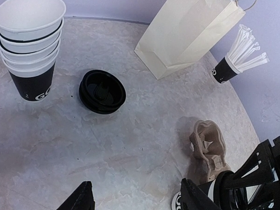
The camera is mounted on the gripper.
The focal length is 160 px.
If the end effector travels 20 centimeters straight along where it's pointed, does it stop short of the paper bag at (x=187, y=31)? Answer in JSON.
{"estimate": true}
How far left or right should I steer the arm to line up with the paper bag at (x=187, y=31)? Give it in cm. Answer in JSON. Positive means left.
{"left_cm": -11.2}
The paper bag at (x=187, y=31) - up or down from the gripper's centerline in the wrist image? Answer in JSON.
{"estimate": "up"}
